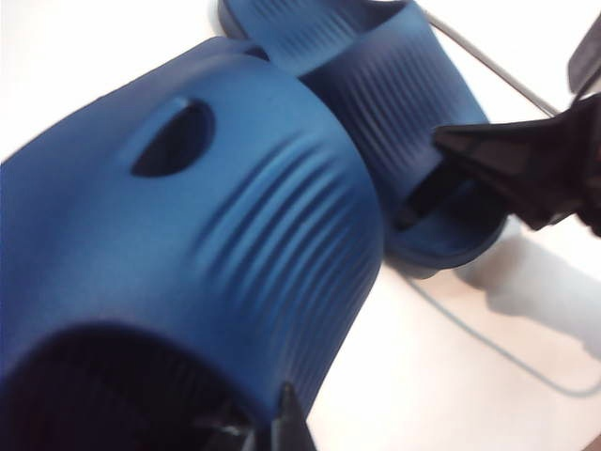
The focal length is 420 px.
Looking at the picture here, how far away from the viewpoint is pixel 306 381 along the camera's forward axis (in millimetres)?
111

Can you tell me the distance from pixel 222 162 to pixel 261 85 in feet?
0.094

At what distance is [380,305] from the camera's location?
273mm

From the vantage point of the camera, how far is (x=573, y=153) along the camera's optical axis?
0.227m

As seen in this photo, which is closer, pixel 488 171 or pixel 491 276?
pixel 488 171

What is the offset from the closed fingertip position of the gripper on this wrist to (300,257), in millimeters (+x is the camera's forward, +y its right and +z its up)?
(7, 7, 30)

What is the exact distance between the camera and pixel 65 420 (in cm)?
9.6

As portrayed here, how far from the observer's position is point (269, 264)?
9.6 centimetres

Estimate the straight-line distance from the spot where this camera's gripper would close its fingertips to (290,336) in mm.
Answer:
14

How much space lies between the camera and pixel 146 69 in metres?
0.300

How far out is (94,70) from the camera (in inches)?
11.27

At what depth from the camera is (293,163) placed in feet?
0.333

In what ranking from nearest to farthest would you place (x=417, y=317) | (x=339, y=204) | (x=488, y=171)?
(x=339, y=204)
(x=488, y=171)
(x=417, y=317)

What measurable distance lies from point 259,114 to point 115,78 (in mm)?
229

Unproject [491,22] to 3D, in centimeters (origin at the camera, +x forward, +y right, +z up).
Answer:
(46.2, 19.7, 22.1)

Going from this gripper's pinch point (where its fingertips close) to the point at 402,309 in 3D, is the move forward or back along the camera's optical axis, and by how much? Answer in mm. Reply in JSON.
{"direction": "forward", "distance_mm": 182}

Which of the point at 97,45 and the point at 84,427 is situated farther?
the point at 97,45

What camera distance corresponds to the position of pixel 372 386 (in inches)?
9.75

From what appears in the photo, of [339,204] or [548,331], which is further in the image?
[548,331]

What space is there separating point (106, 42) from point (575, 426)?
40.6 centimetres

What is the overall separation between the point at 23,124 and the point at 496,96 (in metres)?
0.386

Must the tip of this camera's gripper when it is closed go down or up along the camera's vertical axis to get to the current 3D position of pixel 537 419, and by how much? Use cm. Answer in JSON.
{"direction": "down", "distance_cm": 8.4}

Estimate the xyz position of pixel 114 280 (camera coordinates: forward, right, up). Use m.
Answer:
(0.080, -0.036, -0.010)

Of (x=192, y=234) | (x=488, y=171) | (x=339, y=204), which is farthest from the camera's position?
(x=488, y=171)

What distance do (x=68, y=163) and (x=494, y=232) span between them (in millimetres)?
247

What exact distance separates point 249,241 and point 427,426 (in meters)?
0.207

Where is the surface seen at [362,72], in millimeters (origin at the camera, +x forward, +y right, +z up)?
(252, 32, 91)
